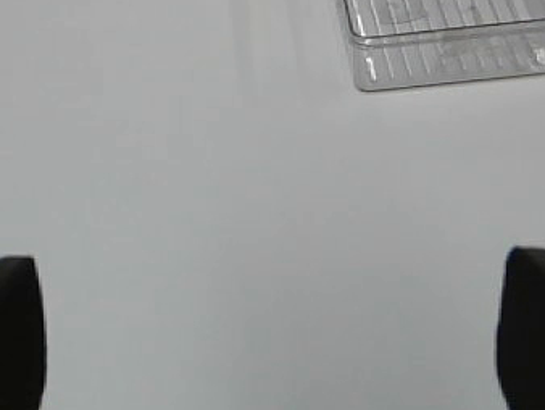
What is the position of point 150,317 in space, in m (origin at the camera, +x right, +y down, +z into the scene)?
(-0.059, 0.053, 0.396)

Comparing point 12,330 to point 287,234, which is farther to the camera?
point 287,234

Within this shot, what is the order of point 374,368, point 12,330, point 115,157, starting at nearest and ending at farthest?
point 12,330
point 374,368
point 115,157

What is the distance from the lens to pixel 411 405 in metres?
0.370

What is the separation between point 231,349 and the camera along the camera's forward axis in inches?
15.20

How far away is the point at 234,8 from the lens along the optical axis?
20.23 inches

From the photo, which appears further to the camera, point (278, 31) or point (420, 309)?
point (278, 31)

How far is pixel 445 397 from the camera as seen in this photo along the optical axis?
371mm

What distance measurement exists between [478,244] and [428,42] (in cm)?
11.3

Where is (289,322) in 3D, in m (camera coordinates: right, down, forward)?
(0.008, 0.055, 0.393)

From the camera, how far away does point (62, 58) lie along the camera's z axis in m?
0.493

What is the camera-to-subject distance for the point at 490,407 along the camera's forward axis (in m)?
0.368

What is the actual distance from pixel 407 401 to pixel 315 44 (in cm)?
22.5

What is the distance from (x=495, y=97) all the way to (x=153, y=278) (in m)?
0.222

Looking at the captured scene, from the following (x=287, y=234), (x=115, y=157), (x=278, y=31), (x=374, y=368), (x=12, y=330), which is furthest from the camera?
(x=278, y=31)

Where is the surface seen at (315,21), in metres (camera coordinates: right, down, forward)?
(0.028, -0.118, 0.505)

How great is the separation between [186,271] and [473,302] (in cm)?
14.1

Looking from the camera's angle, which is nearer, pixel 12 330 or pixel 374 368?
pixel 12 330

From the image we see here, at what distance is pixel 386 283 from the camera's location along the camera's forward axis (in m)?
0.402

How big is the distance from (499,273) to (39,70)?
0.295 metres

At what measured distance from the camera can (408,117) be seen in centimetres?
45.9

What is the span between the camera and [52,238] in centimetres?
42.3

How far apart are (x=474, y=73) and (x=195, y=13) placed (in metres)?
0.183
